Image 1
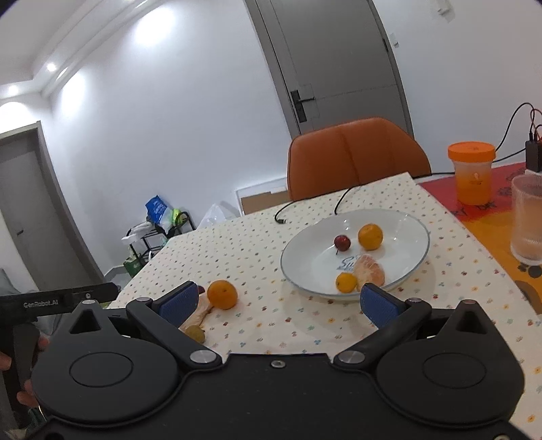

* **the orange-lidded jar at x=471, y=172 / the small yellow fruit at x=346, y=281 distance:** 31.9 cm
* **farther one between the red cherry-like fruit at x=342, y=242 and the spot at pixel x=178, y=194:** the spot at pixel x=178, y=194
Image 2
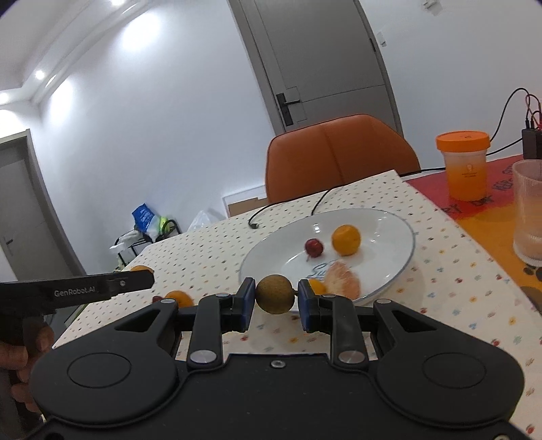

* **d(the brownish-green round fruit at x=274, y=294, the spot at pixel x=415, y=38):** 139.6 cm
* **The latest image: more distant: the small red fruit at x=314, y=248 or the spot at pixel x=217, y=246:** the spot at pixel x=217, y=246
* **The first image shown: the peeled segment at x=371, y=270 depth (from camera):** 28.9 cm
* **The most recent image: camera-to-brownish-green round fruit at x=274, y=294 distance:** 12.3 cm
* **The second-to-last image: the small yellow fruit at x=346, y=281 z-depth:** 29.4 cm
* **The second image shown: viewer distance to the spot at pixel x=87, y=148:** 181.8 cm
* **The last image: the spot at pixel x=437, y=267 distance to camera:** 24.0 cm
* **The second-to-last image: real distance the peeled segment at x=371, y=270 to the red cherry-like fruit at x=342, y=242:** 9.4 cm
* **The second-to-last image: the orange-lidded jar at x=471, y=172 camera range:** 35.3 cm
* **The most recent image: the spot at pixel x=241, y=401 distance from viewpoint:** 4.2 cm
